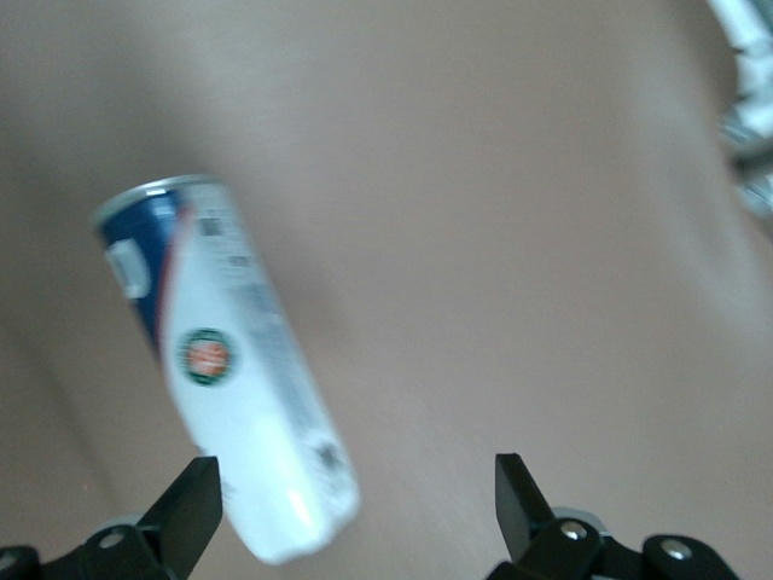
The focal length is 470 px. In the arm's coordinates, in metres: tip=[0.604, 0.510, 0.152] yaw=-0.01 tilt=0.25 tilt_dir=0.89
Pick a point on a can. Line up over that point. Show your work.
Can: pixel (181, 256)
Spot straight below the gripper: (335, 397)
Gap right in the image ≈ -0.079 m
Gap up in the image ≈ 0.082 m
Image right, in the arm's axes = (cos(yaw), sin(yaw)) = (cos(-0.01), sin(-0.01)) = (1.000, -0.010)
Image up, in the arm's axes = (-sin(yaw), cos(yaw)) = (0.010, 1.000)
Move = gap right * image right + gap up * image up = -0.079 * (1.000, -0.010) + 0.082 * (0.010, 1.000) = (-0.078, 0.083) m
New position = tip + move = (0.604, 0.510) + (-0.078, 0.083) = (0.526, 0.593) m
Distance to move = sqrt((-0.078)^2 + 0.083^2) = 0.114 m
Already lined up (within 0.02 m)? 0.114 >= 0.02, so no
